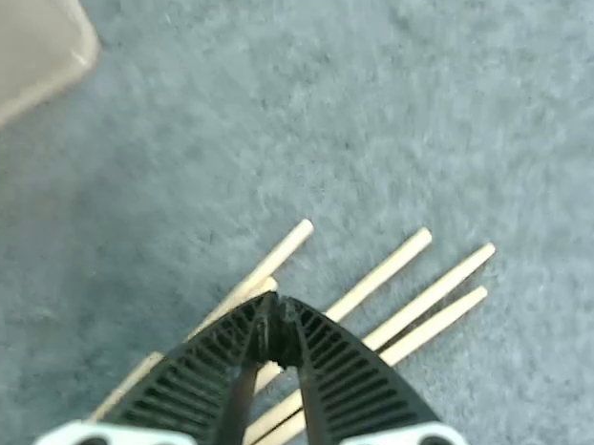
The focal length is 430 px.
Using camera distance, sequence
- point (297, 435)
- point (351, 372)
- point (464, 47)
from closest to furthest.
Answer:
point (351, 372)
point (297, 435)
point (464, 47)

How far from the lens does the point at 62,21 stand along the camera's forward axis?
0.201m

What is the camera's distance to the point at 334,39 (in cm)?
19.1

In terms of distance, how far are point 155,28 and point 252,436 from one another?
188mm

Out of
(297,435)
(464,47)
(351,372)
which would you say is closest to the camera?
(351,372)

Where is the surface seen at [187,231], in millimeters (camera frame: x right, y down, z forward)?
(-46, 4, 182)

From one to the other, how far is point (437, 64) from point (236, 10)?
9.7cm

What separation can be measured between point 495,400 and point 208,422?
0.374ft

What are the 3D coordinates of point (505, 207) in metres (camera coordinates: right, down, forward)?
(0.079, -0.006, 0.162)

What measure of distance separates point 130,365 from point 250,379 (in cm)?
9.2

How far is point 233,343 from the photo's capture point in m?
0.103

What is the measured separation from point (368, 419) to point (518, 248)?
0.108 m

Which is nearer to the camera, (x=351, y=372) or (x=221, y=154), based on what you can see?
(x=351, y=372)

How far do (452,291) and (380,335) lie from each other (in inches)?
1.25

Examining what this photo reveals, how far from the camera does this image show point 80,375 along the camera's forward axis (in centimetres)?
17.6

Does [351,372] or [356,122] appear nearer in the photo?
[351,372]

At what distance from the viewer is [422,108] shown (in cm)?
17.5

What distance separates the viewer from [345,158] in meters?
0.178

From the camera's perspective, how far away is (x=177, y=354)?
0.316 ft

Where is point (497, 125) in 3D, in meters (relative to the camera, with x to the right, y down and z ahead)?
(0.078, -0.038, 0.168)

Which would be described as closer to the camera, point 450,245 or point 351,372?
point 351,372

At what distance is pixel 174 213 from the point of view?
0.608 ft

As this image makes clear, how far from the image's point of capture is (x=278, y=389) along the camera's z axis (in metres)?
0.162
